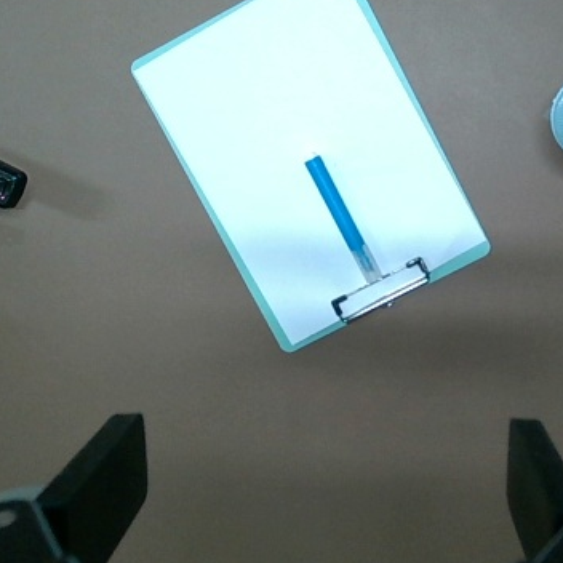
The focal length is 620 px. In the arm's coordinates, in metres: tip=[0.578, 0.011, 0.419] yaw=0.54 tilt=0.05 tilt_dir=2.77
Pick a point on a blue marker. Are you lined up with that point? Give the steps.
Blue marker: pixel (363, 258)
Spot straight below the gripper: (371, 239)
Error right in the picture ≈ -0.008 m
Error up in the picture ≈ -0.017 m
Picture right, in the arm's axes = (cos(yaw), sin(yaw)) = (cos(0.54), sin(0.54)) = (0.858, 0.514)
Picture up, in the arm's axes = (-sin(yaw), cos(yaw)) = (-0.514, 0.858)
Move = error right × picture right + error up × picture up = -0.008 × (0.858, 0.514) + (-0.017) × (-0.514, 0.858) = (0.002, -0.019) m
Goal = tip + move = (0.578, 0.011) + (0.002, -0.019) = (0.580, -0.008) m
Length of the move = √(0.002² + (-0.019)²) = 0.019 m
Lined up (within 0.02 m)? 0.019 < 0.02, so yes
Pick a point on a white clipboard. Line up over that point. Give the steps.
White clipboard: pixel (290, 79)
Spot straight below the gripper: (371, 239)
Error right in the picture ≈ -0.073 m
Error up in the picture ≈ 0.149 m
Picture right, in the arm's axes = (cos(yaw), sin(yaw)) = (cos(0.54), sin(0.54)) = (0.858, 0.514)
Picture up, in the arm's axes = (-sin(yaw), cos(yaw)) = (-0.514, 0.858)
Move = error right × picture right + error up × picture up = -0.073 × (0.858, 0.514) + 0.149 × (-0.514, 0.858) = (-0.139, 0.090) m
Goal = tip + move = (0.578, 0.011) + (-0.139, 0.090) = (0.439, 0.101) m
Length of the move = √((-0.139)² + 0.090²) = 0.166 m
Lined up before the move (within 0.02 m)? 0.166 ≥ 0.02, so no
